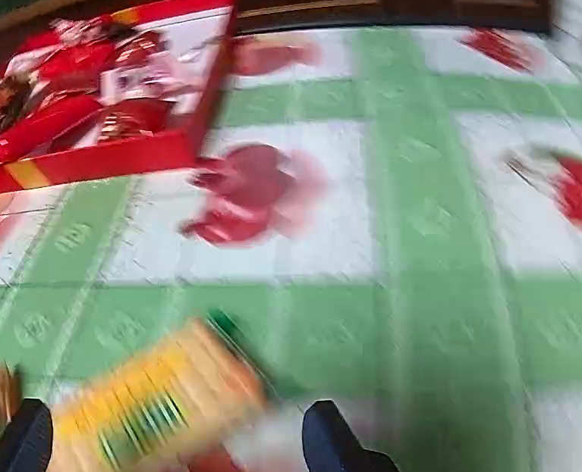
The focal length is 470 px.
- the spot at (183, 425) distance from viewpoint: 15 cm.
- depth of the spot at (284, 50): 39 cm.
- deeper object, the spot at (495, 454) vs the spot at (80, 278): The spot at (80, 278).
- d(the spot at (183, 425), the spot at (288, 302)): 8 cm.
